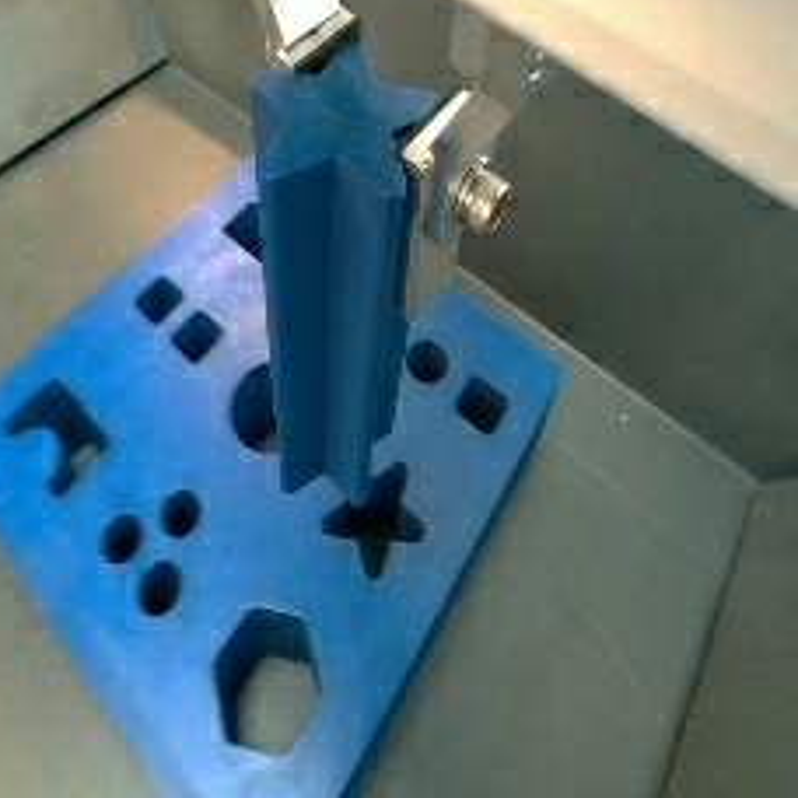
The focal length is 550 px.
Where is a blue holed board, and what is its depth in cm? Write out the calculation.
Position in the image: (124, 470)
Edges: (23, 362), (434, 622)
Apparent size = sqrt((434 - 23)**2 + (622 - 362)**2) = 486 px
Physical size ~ 23.1 cm
Distance from the camera = focal length * physical size / apparent size = 550 * 23.1 / 486 = 26.1 cm
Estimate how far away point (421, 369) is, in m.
0.310
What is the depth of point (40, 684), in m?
0.260
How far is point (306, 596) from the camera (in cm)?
23.0
